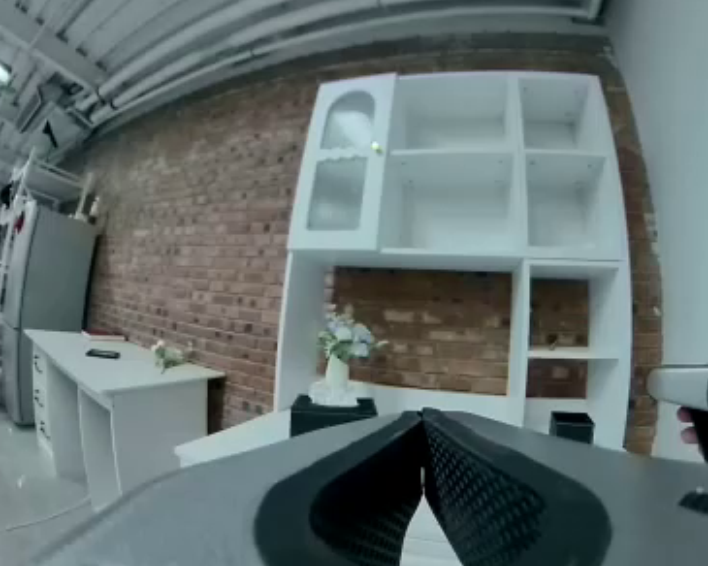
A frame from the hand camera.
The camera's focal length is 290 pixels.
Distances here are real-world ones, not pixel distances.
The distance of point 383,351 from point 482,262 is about 0.50 m.
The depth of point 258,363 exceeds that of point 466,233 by 0.32 m.
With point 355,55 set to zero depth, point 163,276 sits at 0.25 m.
